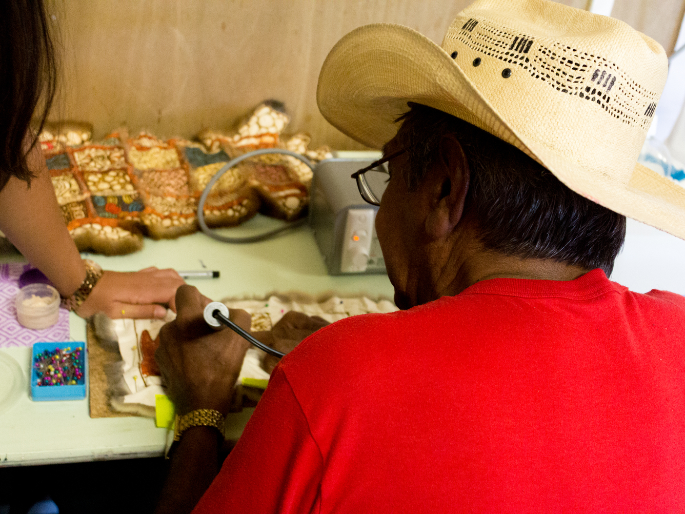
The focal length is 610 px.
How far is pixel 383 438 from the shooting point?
55 centimetres

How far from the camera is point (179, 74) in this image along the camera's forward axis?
148 cm

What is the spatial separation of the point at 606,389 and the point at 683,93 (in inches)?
57.6

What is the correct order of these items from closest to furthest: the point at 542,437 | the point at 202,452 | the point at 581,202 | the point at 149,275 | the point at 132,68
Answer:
the point at 542,437, the point at 581,202, the point at 202,452, the point at 149,275, the point at 132,68

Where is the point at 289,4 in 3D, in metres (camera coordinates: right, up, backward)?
(-0.13, 0.60, -1.45)

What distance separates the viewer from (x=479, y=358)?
22.5 inches

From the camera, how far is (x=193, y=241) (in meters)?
1.40

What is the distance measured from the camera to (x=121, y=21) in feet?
4.49

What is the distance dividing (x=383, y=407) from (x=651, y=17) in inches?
62.7

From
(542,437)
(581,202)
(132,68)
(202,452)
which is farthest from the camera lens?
(132,68)

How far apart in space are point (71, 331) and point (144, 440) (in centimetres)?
29

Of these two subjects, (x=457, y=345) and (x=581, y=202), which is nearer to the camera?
(x=457, y=345)

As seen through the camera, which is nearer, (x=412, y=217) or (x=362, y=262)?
(x=412, y=217)

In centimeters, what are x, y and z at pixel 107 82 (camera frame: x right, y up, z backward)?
(-56, 41, -144)

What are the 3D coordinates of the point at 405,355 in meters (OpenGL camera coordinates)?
(0.06, -0.09, -0.57)

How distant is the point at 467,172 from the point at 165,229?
868mm

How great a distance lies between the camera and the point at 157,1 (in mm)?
1367

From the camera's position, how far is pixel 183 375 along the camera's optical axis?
3.15ft

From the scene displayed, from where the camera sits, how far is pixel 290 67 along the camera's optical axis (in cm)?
154

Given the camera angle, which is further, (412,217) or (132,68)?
(132,68)

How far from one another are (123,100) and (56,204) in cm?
48

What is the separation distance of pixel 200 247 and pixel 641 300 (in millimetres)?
956

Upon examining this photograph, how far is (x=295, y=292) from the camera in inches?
49.5
